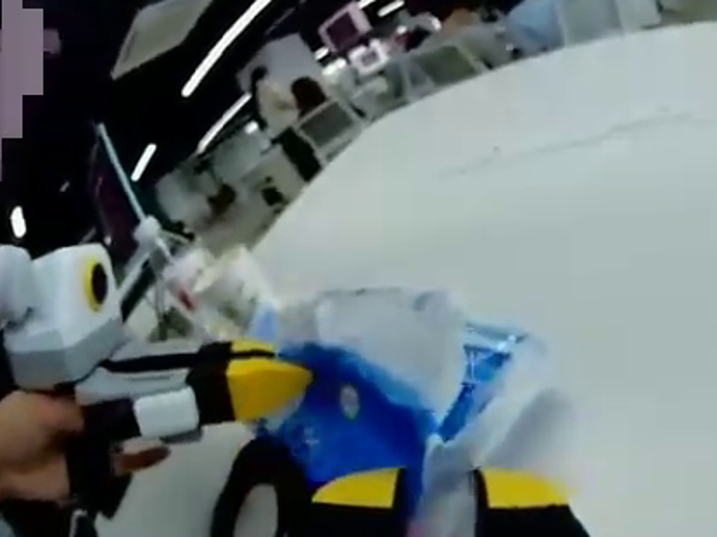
Prompt: What's the distance to point (225,57) from the camera position?
Response: ~15.1 feet.

Prompt: How distant is point (342,486) from point (239,147)?
Response: ~17.8 feet.

Prompt: How far does point (342,486) lie from the point of view of this shot?
Response: ~0.3 feet.

Prompt: Which is the more distant of point (439,76) and point (173,178)?
Response: Point (173,178).

Prompt: How far would I have to move to get from point (505,252) to point (225,57) in a straight line?
Response: ~19.1 feet.

Prompt: What distance is point (301,85) from the camera at?
Response: ~8.2 feet.

Prompt: Roughly how far is point (173,178) from point (439,76) in the actual scene?
Response: ~14.7 feet.

